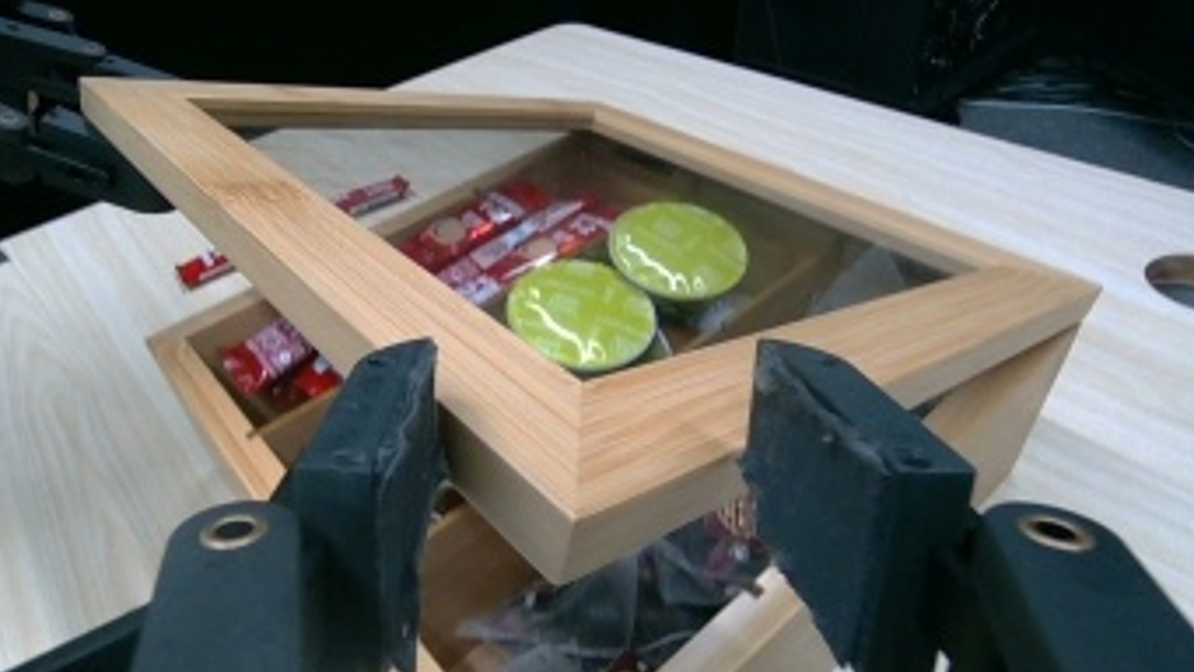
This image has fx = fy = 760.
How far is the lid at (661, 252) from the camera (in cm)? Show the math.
True span ≈ 4.9 cm
Endpoints: (611, 252), (744, 252)
Span in pixels = 744 − 611 = 133 px
Depth = focal length × true span ÷ span in pixels = 760 × 4.9 ÷ 133 = 28.0 cm
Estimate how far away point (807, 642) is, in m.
0.200
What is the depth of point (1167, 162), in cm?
158.9
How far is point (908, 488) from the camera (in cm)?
6.9
